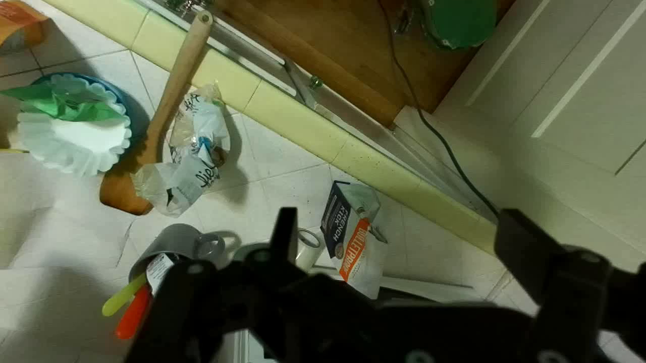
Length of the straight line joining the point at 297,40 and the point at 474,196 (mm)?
They're about 881mm apart.

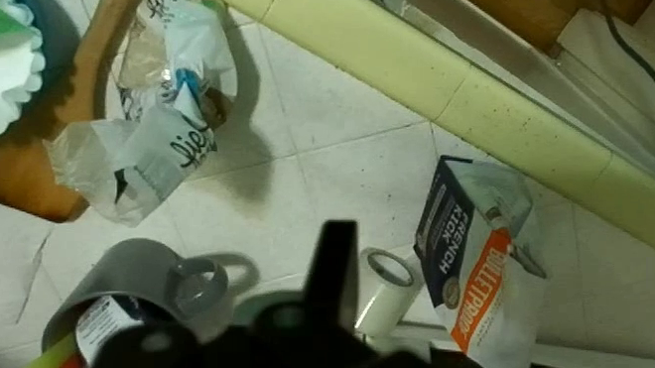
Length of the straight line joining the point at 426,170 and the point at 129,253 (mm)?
They're about 239mm apart.

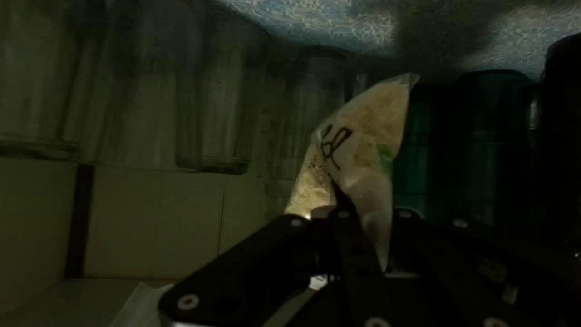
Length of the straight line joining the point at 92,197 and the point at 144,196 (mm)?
They're about 67mm apart.

